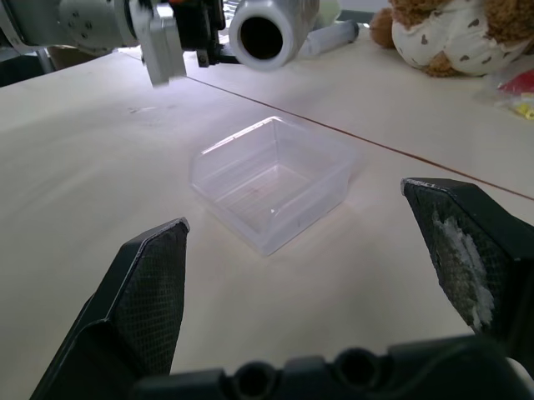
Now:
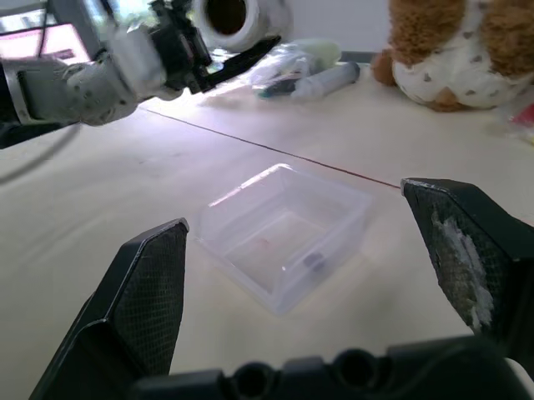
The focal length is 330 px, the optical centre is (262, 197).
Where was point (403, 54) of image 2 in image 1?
[402, 14]
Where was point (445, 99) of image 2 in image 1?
[440, 64]
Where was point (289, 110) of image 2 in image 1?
[285, 67]
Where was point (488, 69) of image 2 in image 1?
[484, 34]
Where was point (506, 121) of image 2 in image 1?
[495, 88]
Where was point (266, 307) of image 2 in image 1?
[254, 247]
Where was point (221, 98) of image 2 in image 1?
hidden
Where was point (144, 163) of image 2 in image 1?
[137, 112]
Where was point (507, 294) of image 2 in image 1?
on the gripper
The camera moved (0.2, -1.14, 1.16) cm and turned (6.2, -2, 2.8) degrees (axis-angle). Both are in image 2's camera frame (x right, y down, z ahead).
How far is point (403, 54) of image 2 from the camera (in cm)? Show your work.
Same point in image 1: (402, 14)
Lens distortion: small
With the camera's turn undone = (402, 14) rotated by (-6.2, 2, -2.8) degrees = (400, 49)
Shift in y = 49 - 54 = -5 px, too small to triangulate
Depth ≈ 36.4 cm
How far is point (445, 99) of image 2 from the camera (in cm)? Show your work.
Same point in image 1: (440, 64)
Lens distortion: small
With the camera's turn undone = (440, 64) rotated by (-6.2, 2, -2.8) degrees = (442, 93)
Shift in y = 93 - 99 = -6 px, too small to triangulate
Depth ≈ 37.4 cm
